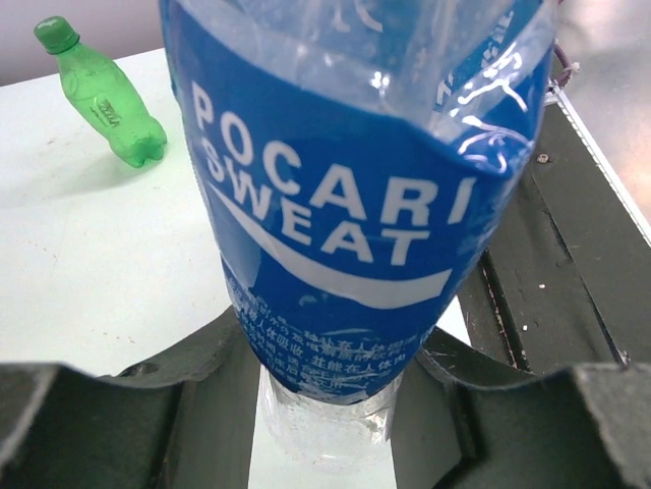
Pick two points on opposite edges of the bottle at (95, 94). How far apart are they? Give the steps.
Real size ≈ 6.0 cm
Opposite edges: (77, 111), (122, 71)
Size in the image = √((122 − 77)² + (111 − 71)²) = 60 px
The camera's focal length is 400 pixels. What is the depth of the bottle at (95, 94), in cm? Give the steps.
Distance from the camera = focal length × real size ÷ size in the image = 400 × 6.0 ÷ 60 = 40.0 cm
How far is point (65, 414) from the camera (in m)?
0.039
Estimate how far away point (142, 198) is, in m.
0.443
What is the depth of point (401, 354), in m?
0.081
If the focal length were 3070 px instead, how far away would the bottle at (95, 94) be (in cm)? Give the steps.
Distance from the camera = focal length × real size ÷ size in the image = 3070 × 6.0 ÷ 60 = 307.0 cm
